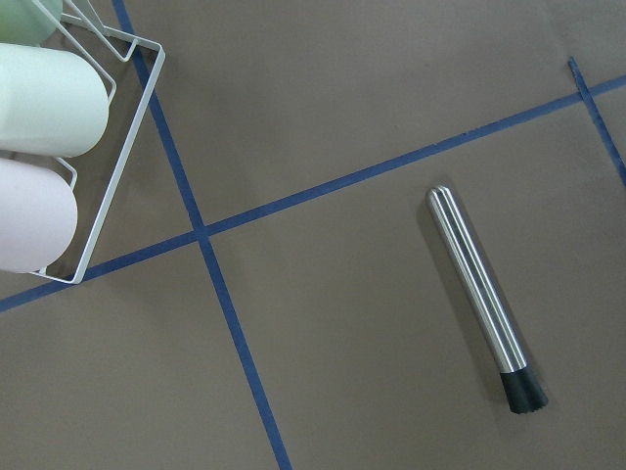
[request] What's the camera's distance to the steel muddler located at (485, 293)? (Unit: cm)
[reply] 40.8 cm
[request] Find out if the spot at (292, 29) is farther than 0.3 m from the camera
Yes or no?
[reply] yes
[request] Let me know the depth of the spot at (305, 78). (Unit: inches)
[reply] 17.1 in
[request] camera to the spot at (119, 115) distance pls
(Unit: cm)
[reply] 41.4 cm
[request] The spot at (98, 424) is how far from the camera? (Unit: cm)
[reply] 37.8 cm
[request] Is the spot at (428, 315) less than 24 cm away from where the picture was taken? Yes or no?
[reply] no
